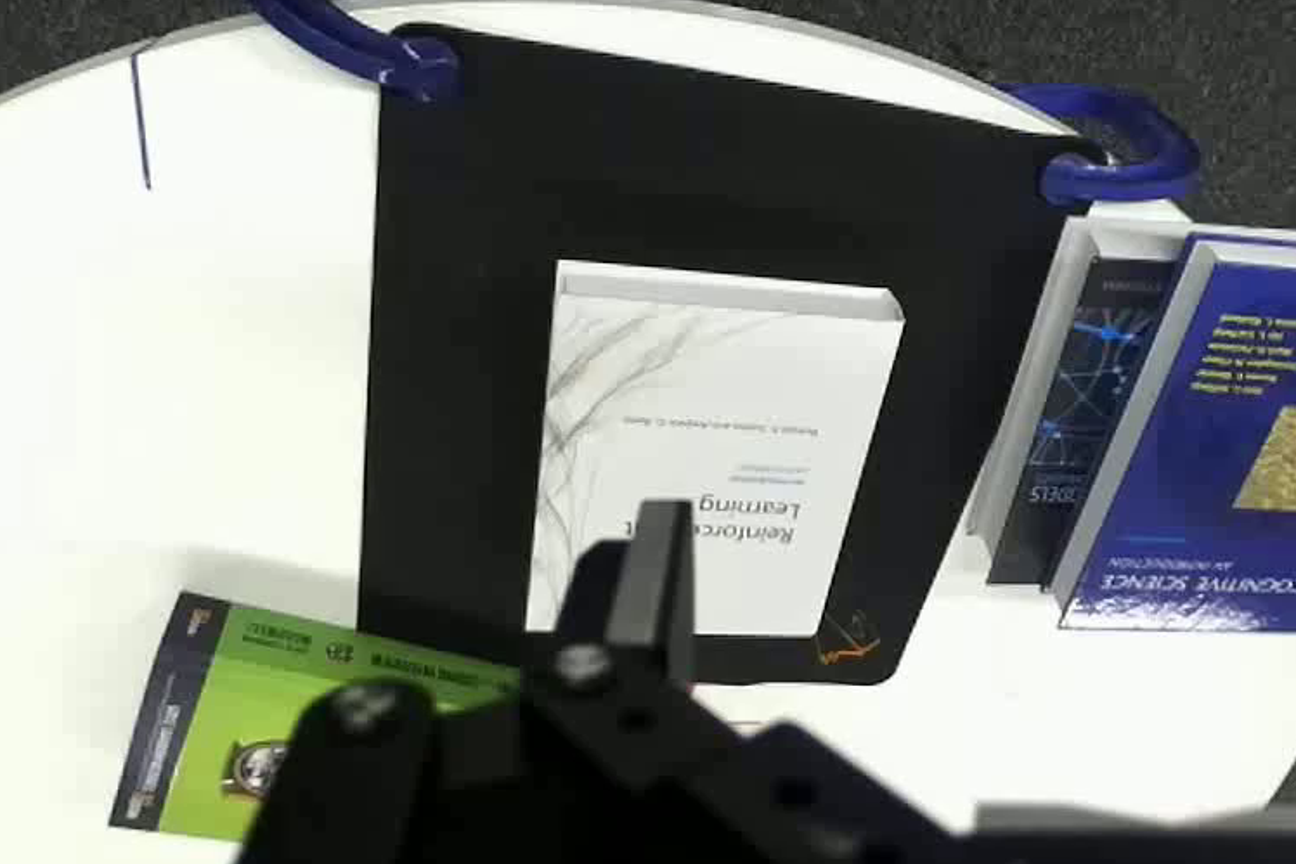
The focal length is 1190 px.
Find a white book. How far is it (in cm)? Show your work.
Pixel: (711, 471)
Endpoints: (543, 442), (862, 471)
Size in the image = √((862 - 543)² + (471 - 442)²) = 320 px
Physical size ≈ 18.1 cm
Depth = focal length · physical size / size in the image = 1190 · 18.1 / 320 = 67.3 cm
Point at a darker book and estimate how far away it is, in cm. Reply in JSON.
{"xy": [1082, 418], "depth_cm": 68.3}
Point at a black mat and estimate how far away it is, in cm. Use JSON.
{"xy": [726, 161], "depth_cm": 60.2}
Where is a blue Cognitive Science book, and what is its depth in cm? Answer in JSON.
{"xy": [1248, 471], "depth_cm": 68.9}
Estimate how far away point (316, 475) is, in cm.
67.9
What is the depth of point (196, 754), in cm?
74.5
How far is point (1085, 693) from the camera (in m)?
0.897
